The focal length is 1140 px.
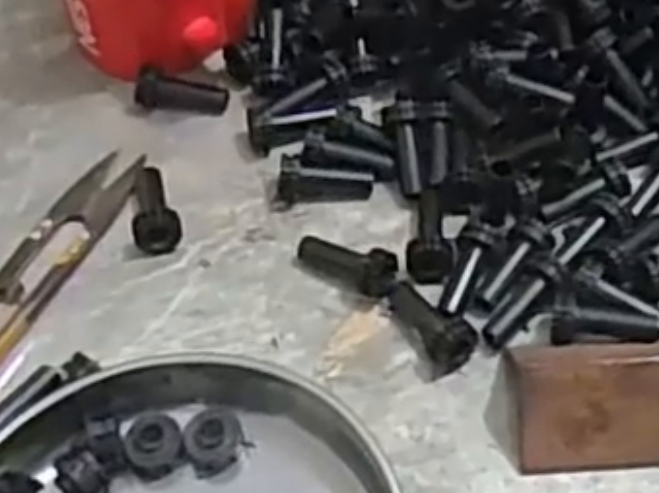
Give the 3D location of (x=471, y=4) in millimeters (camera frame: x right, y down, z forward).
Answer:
(61, -105, 489)

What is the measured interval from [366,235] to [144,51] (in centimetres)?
14.1

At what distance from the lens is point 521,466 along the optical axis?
38.7 centimetres

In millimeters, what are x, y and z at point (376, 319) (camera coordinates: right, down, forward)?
(18, 27, 431)

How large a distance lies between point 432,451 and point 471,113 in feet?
0.488

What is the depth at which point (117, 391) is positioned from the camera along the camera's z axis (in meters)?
0.408

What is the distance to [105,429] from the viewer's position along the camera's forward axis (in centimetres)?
38.9

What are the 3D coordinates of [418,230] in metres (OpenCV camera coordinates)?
(0.035, -0.006, 0.448)

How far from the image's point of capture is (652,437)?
37.9 cm

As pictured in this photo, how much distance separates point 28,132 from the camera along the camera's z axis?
0.505 metres

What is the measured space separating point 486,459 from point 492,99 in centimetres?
15.3

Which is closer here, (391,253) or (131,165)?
(391,253)

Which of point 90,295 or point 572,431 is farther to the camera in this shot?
point 90,295

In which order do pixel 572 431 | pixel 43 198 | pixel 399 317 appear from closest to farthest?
pixel 572 431 → pixel 399 317 → pixel 43 198

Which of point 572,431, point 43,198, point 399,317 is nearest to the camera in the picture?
point 572,431

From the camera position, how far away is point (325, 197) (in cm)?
46.6

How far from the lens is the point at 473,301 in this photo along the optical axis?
0.422 metres

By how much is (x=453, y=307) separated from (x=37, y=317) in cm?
15.2

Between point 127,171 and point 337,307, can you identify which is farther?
point 127,171

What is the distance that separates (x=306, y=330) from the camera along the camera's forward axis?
0.430 metres

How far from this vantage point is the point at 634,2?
48.0 centimetres

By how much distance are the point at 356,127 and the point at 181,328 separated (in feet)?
0.363

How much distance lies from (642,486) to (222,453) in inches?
5.51
